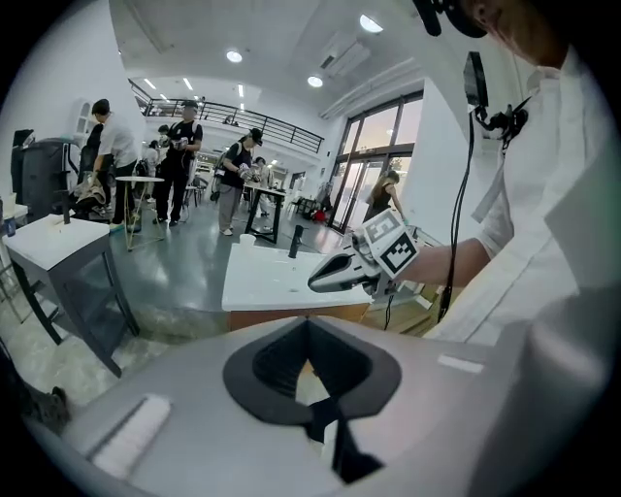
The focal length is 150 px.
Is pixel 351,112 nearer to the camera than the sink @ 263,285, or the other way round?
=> the sink @ 263,285
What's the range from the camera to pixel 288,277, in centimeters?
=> 58.8cm
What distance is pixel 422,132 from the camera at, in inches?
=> 76.4in
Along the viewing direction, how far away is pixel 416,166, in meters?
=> 2.116m
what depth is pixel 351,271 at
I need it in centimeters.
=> 24.7cm
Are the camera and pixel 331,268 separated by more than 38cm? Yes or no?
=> no
